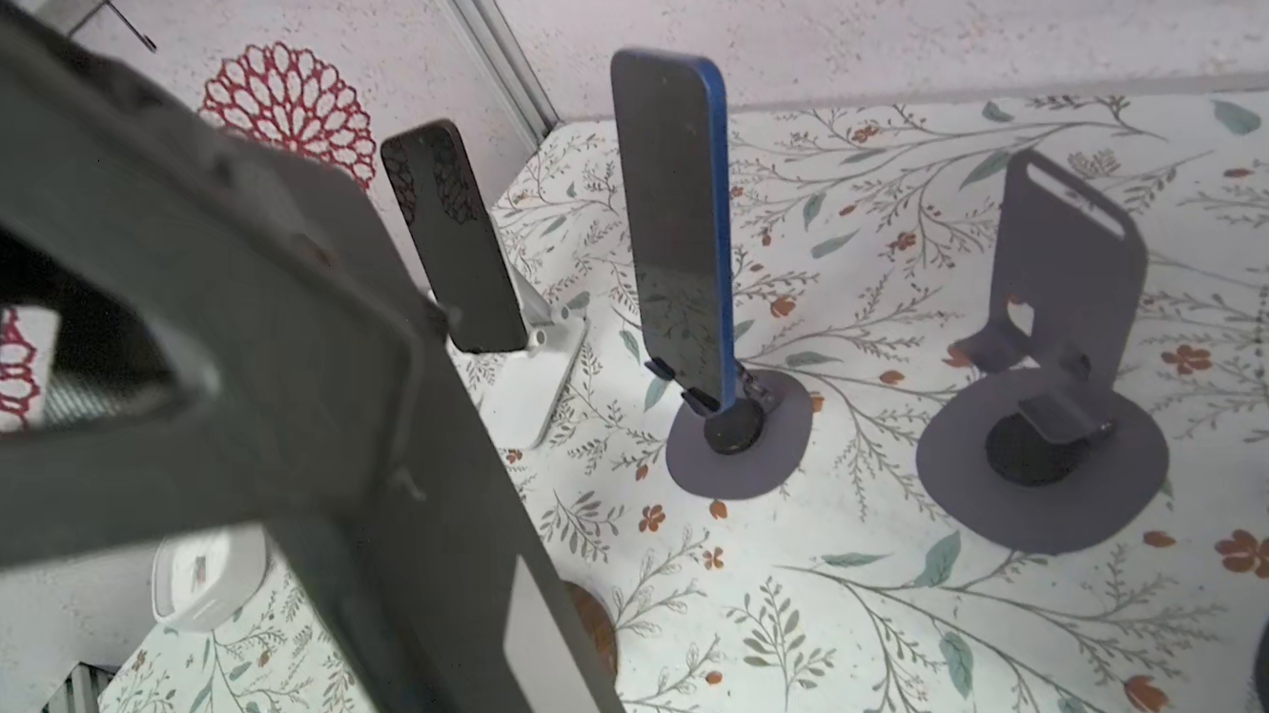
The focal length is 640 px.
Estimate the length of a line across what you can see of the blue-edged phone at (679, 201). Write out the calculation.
Real size ≈ 15.1 cm
Endpoints: (665, 52), (699, 408)
Apparent size = sqrt((699 - 665)^2 + (408 - 52)^2) = 358 px
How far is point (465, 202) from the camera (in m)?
0.405
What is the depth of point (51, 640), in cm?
62.0
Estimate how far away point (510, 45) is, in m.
0.717
